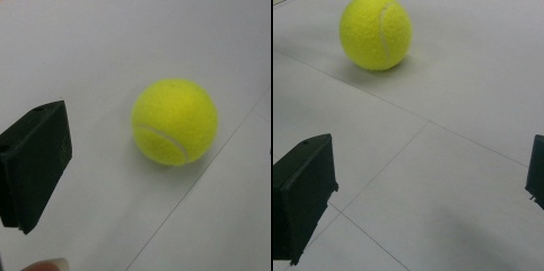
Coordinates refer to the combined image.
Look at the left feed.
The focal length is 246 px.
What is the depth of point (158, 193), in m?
0.196
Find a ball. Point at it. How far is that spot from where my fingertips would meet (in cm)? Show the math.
Where the fingertips would meet: pixel (166, 125), depth ~ 10.8 cm
Ball: pixel (174, 120), depth ~ 16.3 cm
Forward = object depth - fingertip depth = 16.3 - 10.8 = 5.5 cm
Right of the fingertips ~ 0.8 cm
Down from the fingertips ~ -0.6 cm
Straight-line distance = sqrt(forward**2 + right**2 + down**2) = sqrt(5.5**2 + 0.8**2 + (-0.6)**2) = 5.6 cm
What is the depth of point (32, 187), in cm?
7.3
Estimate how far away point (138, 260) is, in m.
0.171
